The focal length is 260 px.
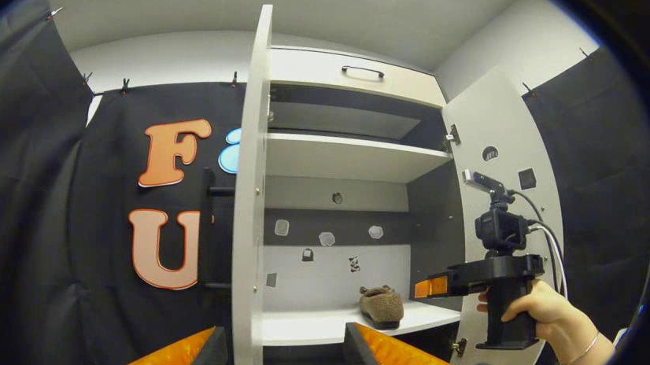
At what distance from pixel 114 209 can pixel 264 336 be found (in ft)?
2.230

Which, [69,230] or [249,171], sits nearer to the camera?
[249,171]

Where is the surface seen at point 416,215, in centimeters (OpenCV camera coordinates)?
(29.5, 10.9, 76.0)

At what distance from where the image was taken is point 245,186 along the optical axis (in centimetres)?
18.2

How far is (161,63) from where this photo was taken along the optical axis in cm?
142.9

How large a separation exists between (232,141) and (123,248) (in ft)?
1.856

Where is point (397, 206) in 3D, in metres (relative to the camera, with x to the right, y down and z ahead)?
(0.238, 0.083, 0.801)

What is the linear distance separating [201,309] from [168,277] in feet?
0.518

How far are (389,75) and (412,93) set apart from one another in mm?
83

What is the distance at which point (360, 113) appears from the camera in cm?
70.1

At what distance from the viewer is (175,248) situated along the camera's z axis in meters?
0.642

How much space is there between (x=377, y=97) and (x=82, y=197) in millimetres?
965

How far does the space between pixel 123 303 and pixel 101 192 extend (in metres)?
0.441

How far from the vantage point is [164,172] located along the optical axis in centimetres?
71.9

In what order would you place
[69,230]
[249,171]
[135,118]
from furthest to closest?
[135,118]
[69,230]
[249,171]

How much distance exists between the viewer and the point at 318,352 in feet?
1.963

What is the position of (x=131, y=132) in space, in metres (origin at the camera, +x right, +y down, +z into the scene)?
(-0.711, -0.249, 0.732)

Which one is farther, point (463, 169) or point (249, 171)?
point (463, 169)

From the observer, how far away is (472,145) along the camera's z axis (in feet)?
1.729

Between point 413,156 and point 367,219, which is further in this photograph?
point 367,219

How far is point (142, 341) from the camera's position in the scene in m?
0.507

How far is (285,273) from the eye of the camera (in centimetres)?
66.6

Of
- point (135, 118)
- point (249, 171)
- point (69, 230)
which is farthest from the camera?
point (135, 118)
